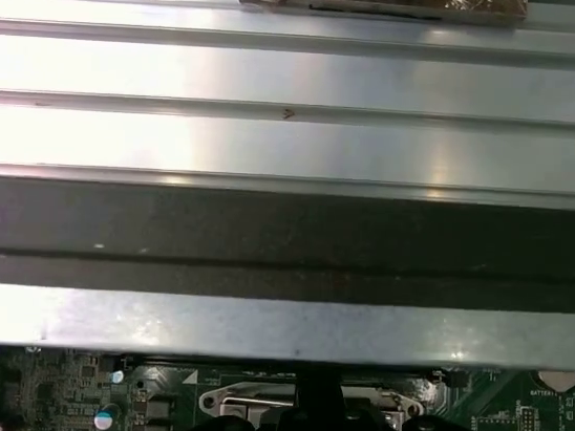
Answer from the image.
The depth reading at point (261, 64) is 23.0 cm.
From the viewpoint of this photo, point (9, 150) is 22.2 cm away.
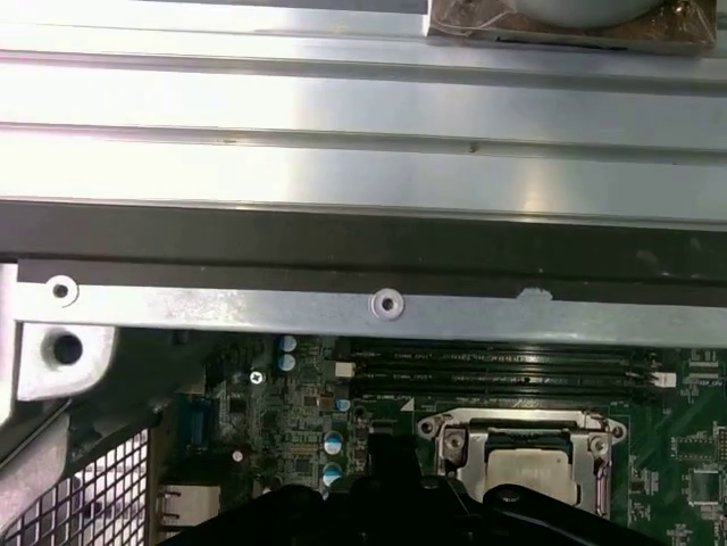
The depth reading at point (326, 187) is 24.5 cm.
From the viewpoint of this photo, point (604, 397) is 21.7 cm away.
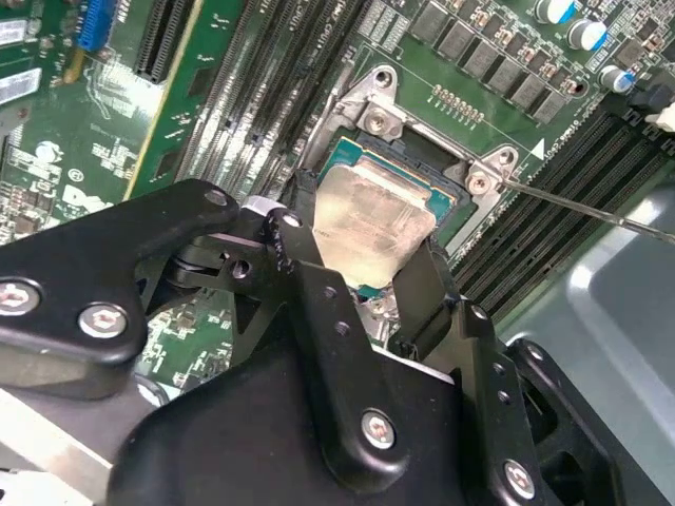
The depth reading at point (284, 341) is 8.0 cm.
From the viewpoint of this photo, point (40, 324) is 5.5 cm away.
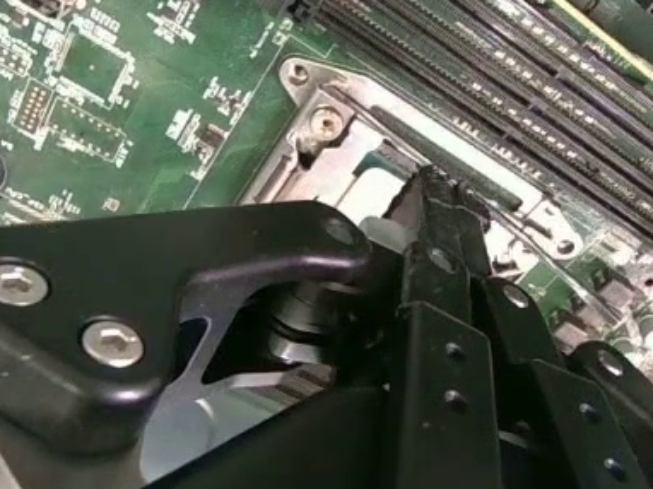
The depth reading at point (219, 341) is 9.8 cm.
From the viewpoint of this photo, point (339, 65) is 17.6 cm away.
